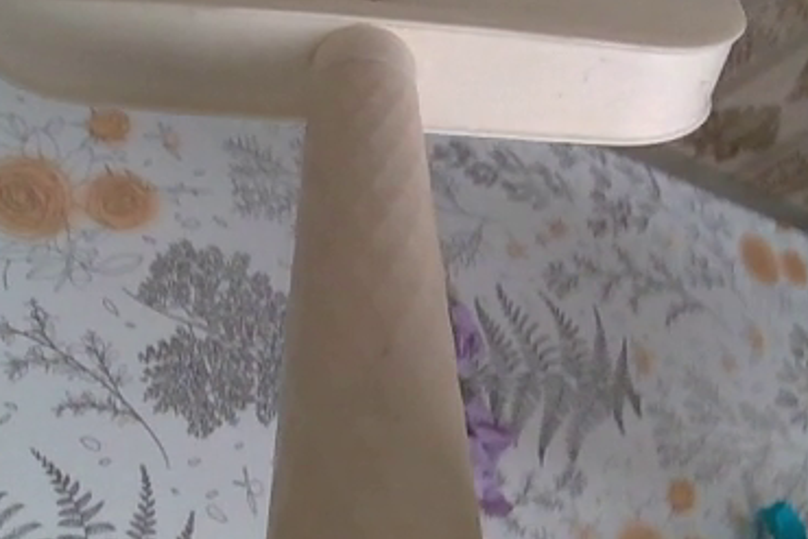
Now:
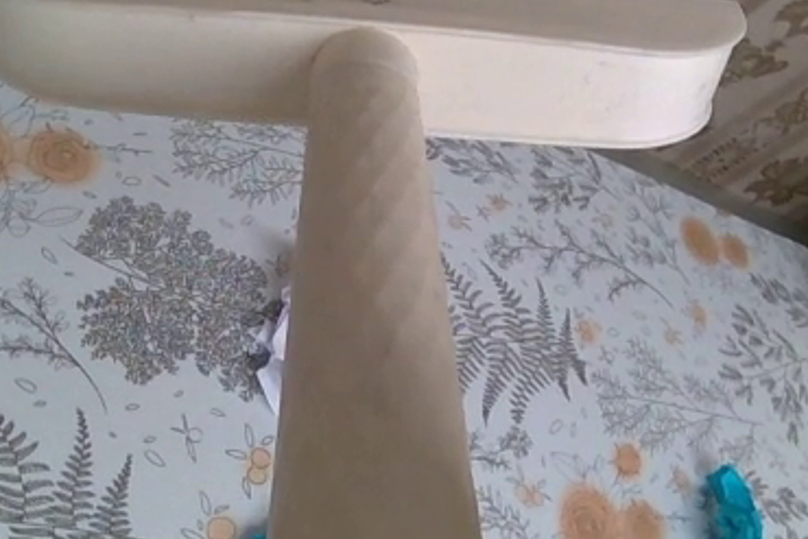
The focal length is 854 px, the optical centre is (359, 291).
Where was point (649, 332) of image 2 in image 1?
[706, 359]
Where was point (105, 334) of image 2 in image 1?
[167, 387]
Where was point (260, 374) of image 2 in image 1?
hidden
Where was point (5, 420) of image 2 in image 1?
[71, 480]
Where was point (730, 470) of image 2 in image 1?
[785, 505]
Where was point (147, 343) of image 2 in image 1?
[208, 394]
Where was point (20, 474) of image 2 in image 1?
[86, 535]
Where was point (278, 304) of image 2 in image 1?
hidden
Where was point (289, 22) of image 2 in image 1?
moved
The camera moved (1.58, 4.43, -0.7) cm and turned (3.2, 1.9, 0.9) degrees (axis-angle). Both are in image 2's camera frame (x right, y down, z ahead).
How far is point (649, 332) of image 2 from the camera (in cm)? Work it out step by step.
Match in image 1: (706, 359)
Lens distortion: small
Corrected for the turn = (706, 359) rotated by (-3.2, -1.9, -0.9) degrees = (677, 401)
Parallax in y = 401 - 332 = 69 px
Pixels from centre = 401 - 291 = 110 px
Depth = (focal length * move down - pixels from centre * move ahead) / parallax = (854 * 4.43 - 110 * (-0.7)) / 69 = (3783.22 - (-77)) / 69 = 3860.22 / 69 = 55.9 cm
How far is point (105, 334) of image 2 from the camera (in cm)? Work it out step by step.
Match in image 1: (167, 387)
Lens distortion: small
Corrected for the turn = (167, 387) rotated by (-3.2, -1.9, -0.9) degrees = (137, 440)
Parallax in y = 440 - 334 = 106 px
Pixels from centre = 440 - 291 = 149 px
Depth = (focal length * move down - pixels from centre * move ahead) / parallax = (854 * 4.43 - 149 * (-0.7)) / 106 = (3783.22 - (-104.3)) / 106 = 3887.52 / 106 = 36.7 cm
